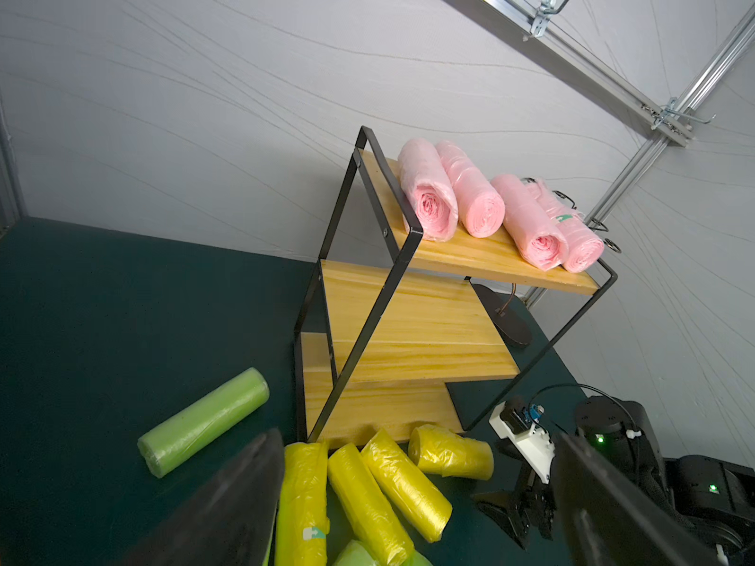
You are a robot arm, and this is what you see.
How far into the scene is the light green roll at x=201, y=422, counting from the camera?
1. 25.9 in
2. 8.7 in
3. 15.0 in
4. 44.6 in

3.

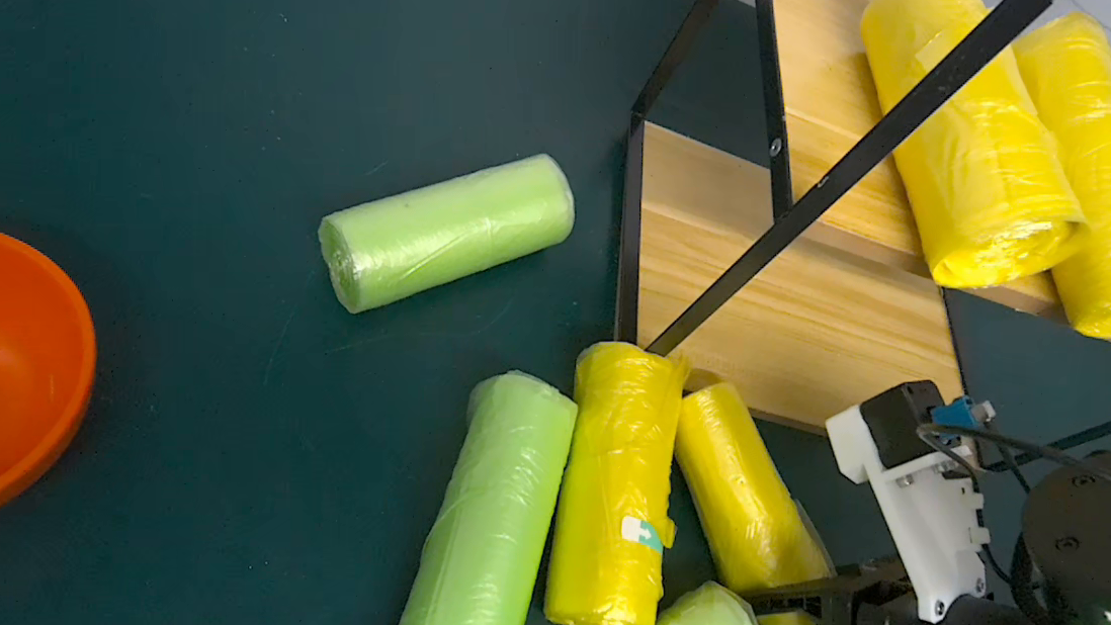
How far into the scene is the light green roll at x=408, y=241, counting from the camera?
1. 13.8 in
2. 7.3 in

1.

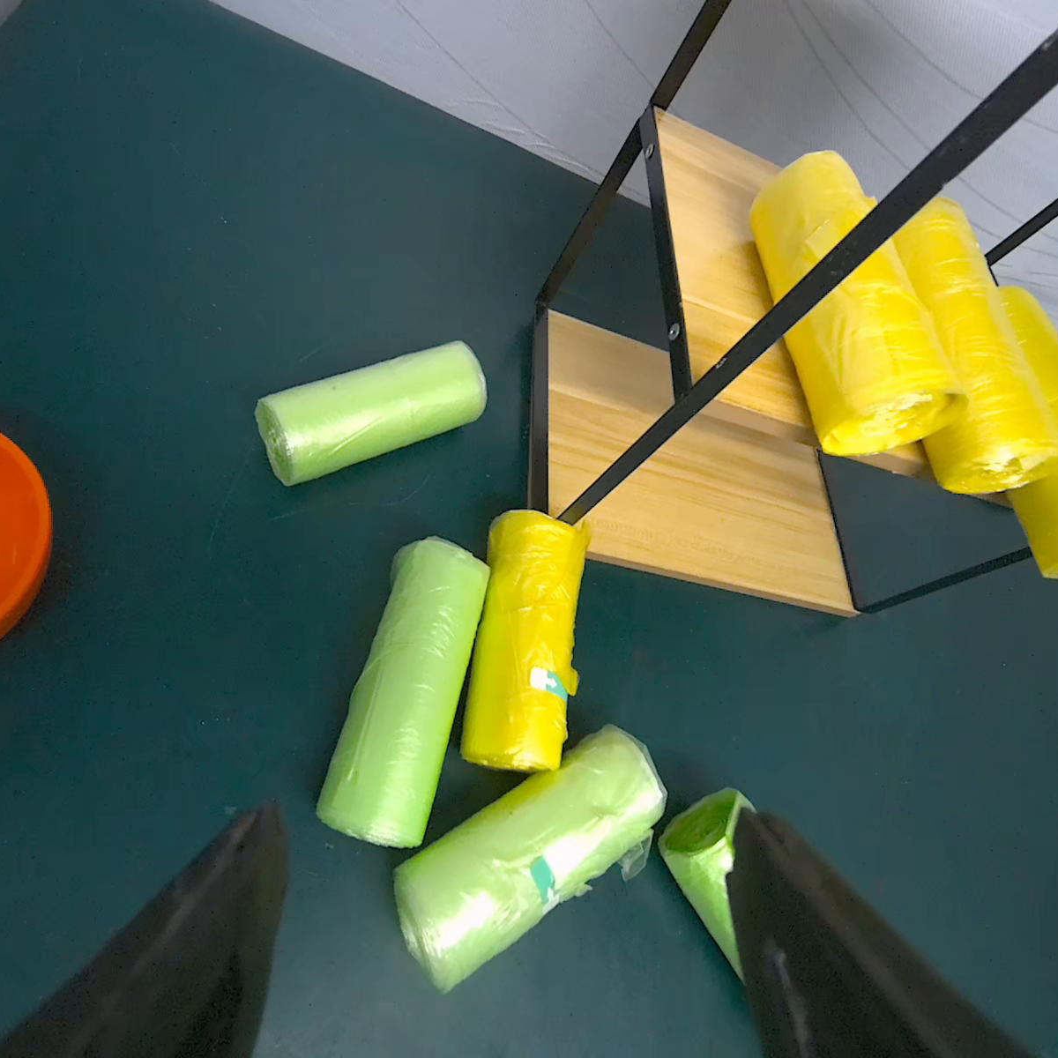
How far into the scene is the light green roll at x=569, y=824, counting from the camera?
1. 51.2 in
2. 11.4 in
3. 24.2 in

2.

